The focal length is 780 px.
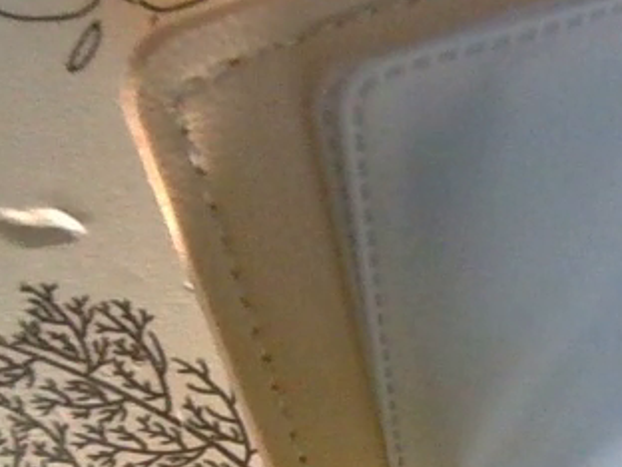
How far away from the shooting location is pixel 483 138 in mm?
70

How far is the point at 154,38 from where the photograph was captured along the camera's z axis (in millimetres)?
64

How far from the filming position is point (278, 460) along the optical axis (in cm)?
7.6

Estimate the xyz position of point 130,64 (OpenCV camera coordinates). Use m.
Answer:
(-0.014, -0.013, 0.064)

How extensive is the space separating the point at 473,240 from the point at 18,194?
4.0 cm

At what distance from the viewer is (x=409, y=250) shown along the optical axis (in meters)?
0.071

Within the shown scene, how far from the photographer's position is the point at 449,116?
6.8cm

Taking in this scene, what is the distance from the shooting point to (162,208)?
0.068 m

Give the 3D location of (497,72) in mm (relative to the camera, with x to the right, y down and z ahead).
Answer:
(16, -14, 68)

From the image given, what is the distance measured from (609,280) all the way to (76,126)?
0.175 ft

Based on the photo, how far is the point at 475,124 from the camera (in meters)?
0.069

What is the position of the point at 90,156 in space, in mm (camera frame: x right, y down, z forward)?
(-18, -6, 66)

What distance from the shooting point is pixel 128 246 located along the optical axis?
70 mm

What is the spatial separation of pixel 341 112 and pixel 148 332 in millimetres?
27

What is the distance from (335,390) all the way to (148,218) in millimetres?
24

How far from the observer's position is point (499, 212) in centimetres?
7.3

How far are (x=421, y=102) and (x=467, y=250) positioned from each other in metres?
0.015
